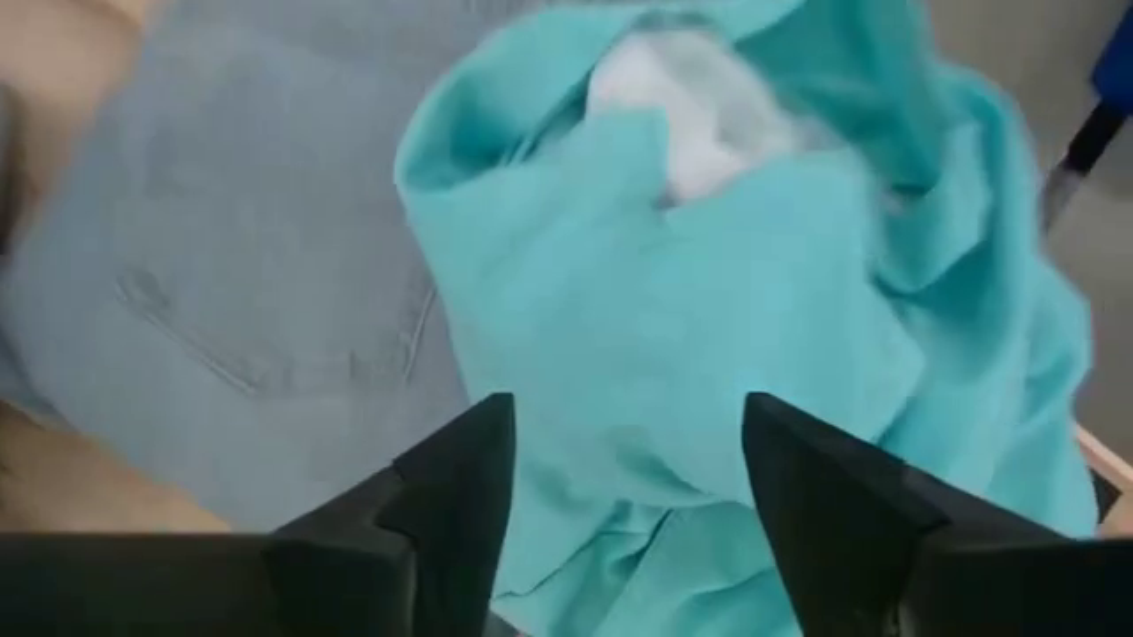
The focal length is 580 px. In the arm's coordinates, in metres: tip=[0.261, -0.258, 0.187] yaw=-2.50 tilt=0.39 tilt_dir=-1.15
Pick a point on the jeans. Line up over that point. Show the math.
Jeans: pixel (232, 266)
Where the gripper would land: (586, 382)
Offset right in the picture ≈ -0.140 m
Offset up in the picture ≈ 0.041 m
Picture right, in the arm's axes = (cos(yaw), sin(yaw)) = (cos(-2.50), sin(-2.50)) = (-0.801, -0.598)
Picture up, in the arm's axes = (-sin(yaw), cos(yaw)) = (0.598, -0.801)
Move = offset right × picture right + offset up × picture up = -0.140 × (-0.801, -0.598) + 0.041 × (0.598, -0.801) = (0.137, 0.051) m
Goal = tip + move = (0.261, -0.258) + (0.137, 0.051) = (0.398, -0.207) m
Length of the move = √(0.137² + 0.051²) = 0.146 m
Lined up already (within 0.02 m)? 0.146 ≥ 0.02, so no
